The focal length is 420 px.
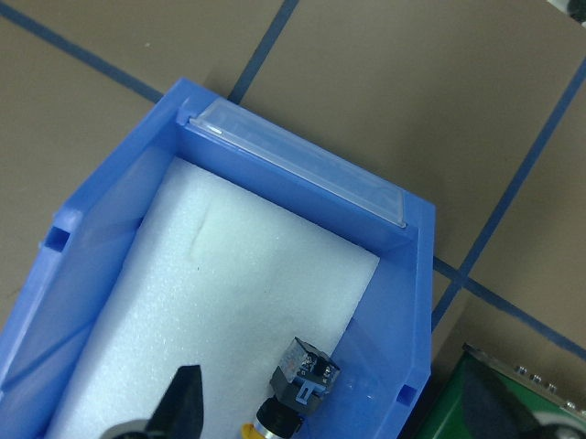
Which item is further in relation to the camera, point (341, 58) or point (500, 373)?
point (341, 58)

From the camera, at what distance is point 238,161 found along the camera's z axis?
0.907 feet

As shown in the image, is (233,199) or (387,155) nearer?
(233,199)

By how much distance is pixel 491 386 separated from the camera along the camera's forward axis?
0.125m

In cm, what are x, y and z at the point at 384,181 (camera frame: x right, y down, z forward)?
(6.1, -2.8, 29.5)

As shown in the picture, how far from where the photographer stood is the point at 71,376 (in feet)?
0.997

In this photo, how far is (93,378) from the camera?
0.999ft

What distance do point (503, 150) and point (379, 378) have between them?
0.221 meters

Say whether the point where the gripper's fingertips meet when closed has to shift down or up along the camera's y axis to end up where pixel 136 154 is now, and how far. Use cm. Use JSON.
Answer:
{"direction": "up", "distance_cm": 9.3}

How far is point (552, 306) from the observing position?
14.49 inches

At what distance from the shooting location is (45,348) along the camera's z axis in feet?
0.759

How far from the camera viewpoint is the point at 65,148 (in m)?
0.317

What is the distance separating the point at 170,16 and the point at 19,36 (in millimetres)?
109

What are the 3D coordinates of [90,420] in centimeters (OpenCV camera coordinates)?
(-14.9, 14.4, 30.6)

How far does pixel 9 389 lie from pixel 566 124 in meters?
0.426

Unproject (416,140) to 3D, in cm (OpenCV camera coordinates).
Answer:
(9.7, -6.5, 34.2)

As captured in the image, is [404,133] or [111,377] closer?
[111,377]

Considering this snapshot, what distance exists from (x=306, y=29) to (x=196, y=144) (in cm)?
13.1

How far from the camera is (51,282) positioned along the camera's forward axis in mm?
198

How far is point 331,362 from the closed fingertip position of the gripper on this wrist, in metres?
0.140

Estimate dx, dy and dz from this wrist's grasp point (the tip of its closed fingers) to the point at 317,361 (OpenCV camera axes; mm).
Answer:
(2, 38, 127)

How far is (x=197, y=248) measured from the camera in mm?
304

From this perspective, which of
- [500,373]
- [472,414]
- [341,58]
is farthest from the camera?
[341,58]

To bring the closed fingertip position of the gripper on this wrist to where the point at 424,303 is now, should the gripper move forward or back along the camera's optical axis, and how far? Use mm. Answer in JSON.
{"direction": "forward", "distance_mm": 84}

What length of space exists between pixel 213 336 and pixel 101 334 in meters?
0.079

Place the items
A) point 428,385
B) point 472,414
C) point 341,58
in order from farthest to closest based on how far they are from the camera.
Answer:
point 428,385 → point 341,58 → point 472,414

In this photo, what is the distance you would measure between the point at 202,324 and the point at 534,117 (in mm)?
312
